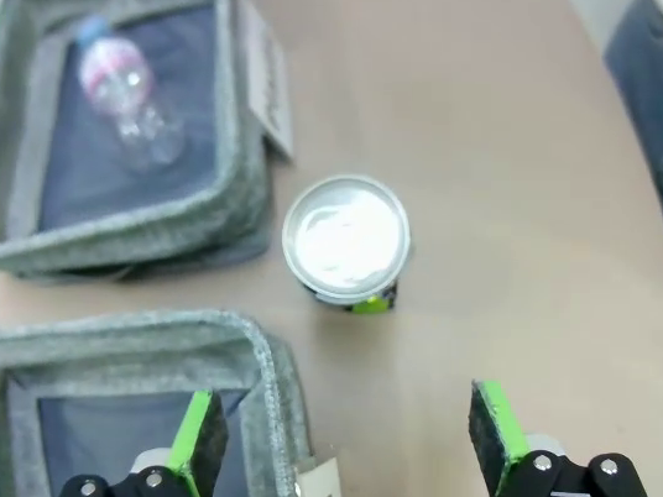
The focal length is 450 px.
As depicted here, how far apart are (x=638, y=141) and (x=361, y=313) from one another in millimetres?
316

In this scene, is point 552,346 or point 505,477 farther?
point 552,346

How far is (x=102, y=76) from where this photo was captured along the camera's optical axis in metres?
0.303

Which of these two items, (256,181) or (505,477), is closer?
(505,477)

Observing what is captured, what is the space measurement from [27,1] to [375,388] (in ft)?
1.525

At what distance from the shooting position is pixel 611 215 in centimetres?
32.8

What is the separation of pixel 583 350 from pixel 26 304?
0.431 metres

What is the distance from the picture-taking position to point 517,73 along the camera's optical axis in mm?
374

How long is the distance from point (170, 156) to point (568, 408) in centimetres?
35.1

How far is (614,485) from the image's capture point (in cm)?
7.3

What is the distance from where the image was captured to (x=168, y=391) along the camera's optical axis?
274 mm

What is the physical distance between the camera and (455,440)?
0.275m

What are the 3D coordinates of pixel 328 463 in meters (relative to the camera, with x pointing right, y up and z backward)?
(-0.002, -0.132, -0.258)

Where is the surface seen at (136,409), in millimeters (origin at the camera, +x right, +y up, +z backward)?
(-131, -107, -271)

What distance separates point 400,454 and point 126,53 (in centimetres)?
36.0

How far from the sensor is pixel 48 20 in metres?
0.352

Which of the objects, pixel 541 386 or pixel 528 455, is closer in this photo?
pixel 528 455

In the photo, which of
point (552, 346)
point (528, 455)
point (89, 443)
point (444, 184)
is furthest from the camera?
point (444, 184)

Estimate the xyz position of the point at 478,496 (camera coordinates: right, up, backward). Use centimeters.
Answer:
(9.9, -16.6, -26.1)

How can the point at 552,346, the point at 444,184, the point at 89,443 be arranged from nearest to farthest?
the point at 89,443 → the point at 552,346 → the point at 444,184

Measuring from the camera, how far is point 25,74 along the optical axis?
335 mm

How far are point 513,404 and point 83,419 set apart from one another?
0.300 metres

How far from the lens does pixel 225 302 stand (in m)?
0.305
